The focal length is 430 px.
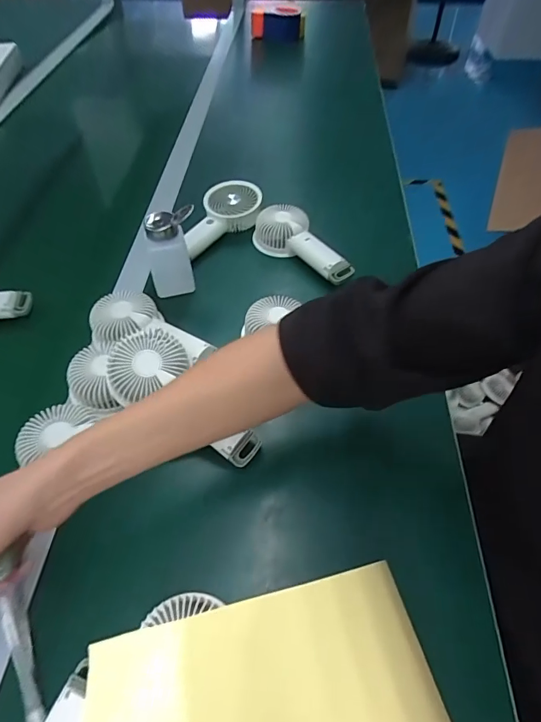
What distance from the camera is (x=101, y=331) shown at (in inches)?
20.25

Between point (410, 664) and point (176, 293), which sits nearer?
point (410, 664)

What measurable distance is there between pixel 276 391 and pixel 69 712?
276mm

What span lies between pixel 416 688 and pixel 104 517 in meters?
0.344

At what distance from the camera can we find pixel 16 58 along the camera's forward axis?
1054 millimetres

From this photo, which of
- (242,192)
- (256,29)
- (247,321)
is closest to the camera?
(247,321)

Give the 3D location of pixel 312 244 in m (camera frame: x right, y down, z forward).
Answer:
(0.059, -0.165, 0.607)

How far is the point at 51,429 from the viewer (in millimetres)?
420

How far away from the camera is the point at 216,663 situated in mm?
239

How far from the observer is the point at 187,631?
0.240 meters

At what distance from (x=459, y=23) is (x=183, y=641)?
7.556 feet

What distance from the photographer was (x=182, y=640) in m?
0.238

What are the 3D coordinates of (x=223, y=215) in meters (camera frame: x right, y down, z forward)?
(-0.071, -0.220, 0.646)

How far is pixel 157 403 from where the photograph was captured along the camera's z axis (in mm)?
340

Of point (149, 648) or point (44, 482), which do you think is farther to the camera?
point (44, 482)

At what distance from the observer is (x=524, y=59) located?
69.06 inches

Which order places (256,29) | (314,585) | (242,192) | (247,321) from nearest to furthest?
(314,585) < (247,321) < (242,192) < (256,29)

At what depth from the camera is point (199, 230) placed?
2.108ft

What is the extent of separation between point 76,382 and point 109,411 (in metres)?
0.047

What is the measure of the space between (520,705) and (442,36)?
88.94 inches

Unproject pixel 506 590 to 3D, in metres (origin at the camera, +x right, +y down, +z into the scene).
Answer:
(0.176, 0.171, 0.318)

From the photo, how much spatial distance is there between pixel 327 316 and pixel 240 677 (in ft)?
0.796

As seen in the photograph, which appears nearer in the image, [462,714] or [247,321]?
[462,714]
